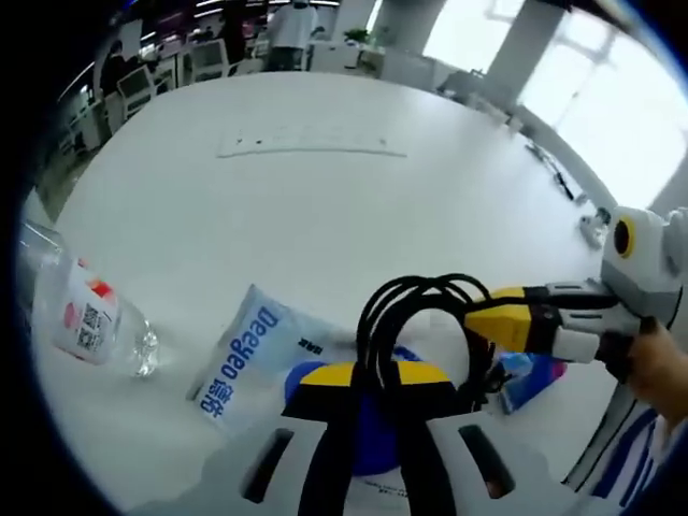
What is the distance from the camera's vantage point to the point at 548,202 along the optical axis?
467 mm

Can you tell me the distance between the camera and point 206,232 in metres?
0.18

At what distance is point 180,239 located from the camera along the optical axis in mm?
172

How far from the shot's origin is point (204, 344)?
0.446 ft

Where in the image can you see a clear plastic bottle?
(81,312)

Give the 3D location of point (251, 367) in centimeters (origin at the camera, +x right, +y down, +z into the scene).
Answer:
(-7.7, 6.9, 12.9)

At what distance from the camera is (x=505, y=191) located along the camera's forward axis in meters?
0.39

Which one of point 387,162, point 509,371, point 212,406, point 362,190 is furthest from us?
point 387,162

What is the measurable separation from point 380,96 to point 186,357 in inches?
27.50

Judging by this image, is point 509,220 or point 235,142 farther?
point 509,220

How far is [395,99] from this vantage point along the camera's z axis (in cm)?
53.3

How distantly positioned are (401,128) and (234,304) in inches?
17.17

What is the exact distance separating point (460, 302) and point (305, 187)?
0.20 meters

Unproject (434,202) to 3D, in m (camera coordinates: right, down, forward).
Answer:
(0.093, -0.083, 0.288)

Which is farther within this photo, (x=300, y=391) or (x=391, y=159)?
(x=391, y=159)

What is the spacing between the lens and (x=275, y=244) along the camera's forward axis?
0.649ft

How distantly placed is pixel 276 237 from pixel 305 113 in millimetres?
306

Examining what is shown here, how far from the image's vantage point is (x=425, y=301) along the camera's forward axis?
14.9 centimetres
